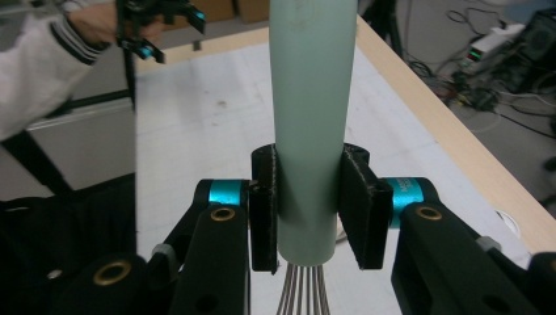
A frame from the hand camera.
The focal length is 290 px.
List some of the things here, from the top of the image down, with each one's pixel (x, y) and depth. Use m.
1. black cable: [455, 16]; 1.862 m
2. black electronic device: [531, 59]; 1.300 m
3. black cable: [420, 68]; 1.540 m

